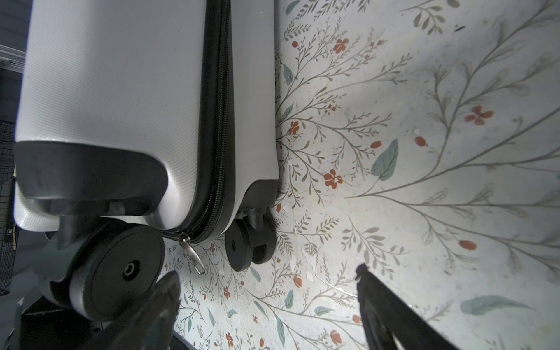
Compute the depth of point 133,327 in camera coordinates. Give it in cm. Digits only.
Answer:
6.3
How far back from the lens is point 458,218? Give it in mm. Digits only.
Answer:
133
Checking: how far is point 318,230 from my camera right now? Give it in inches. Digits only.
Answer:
8.2
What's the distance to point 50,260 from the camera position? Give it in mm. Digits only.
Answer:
118
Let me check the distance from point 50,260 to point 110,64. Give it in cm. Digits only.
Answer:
11.5
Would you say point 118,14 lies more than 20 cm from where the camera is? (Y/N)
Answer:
N
